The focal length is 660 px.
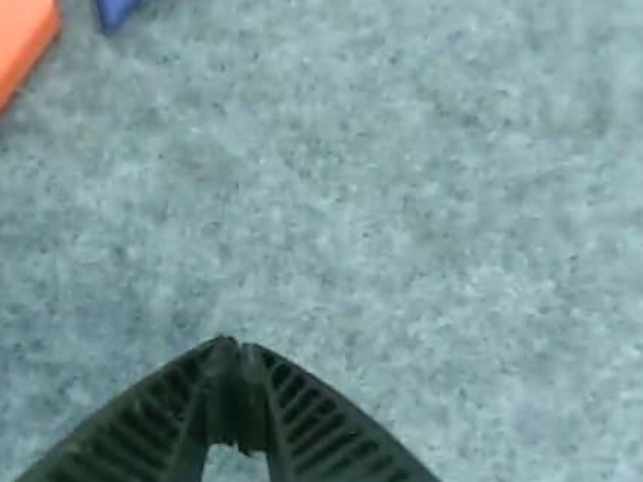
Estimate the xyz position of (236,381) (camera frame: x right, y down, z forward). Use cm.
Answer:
(-1.5, 2.4, 11.4)

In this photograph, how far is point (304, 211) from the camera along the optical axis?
0.473 feet

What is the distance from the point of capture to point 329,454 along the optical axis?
0.097m

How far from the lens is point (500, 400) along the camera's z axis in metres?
0.144

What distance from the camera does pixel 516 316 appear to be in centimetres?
14.7

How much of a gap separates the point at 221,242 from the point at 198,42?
4.6 centimetres

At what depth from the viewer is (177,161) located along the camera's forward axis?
0.466ft

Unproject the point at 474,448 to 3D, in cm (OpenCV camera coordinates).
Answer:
(3.1, 4.3, 14.1)

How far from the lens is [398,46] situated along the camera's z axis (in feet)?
0.504

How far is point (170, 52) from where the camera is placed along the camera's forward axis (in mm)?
146

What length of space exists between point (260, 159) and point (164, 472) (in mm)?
74

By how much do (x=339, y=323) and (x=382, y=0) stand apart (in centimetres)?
7.5

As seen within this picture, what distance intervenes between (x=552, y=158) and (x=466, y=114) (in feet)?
0.071

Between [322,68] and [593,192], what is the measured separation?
0.220 feet

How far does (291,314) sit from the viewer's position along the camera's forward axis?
0.460 feet

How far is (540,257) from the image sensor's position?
0.491 feet

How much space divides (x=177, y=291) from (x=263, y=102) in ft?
0.150

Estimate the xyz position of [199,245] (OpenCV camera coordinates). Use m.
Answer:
(-0.026, 0.001, 0.140)
